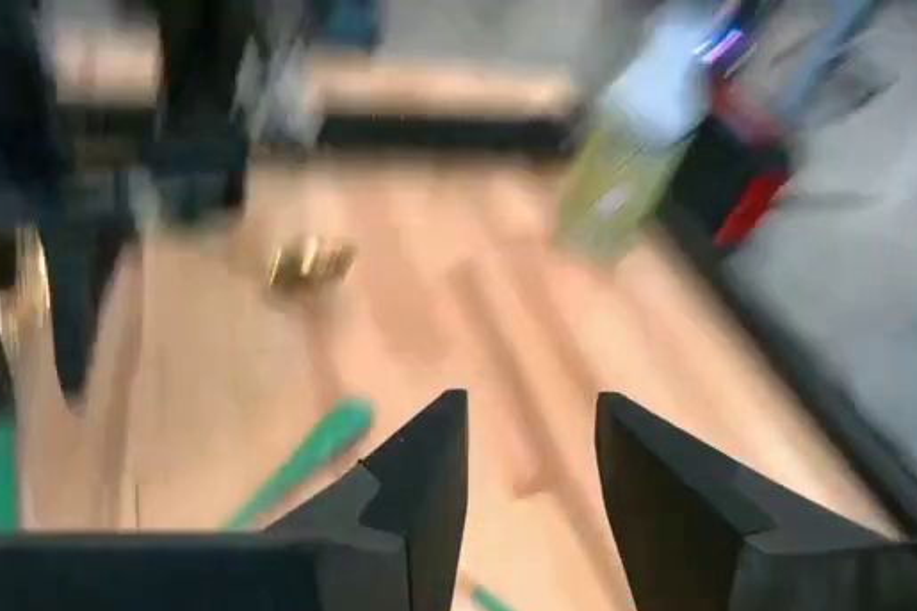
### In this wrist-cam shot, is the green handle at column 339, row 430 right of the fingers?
no

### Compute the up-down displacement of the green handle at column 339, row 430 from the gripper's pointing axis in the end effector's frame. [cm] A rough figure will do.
11 cm down

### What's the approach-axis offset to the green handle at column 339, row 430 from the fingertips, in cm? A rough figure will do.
roughly 17 cm

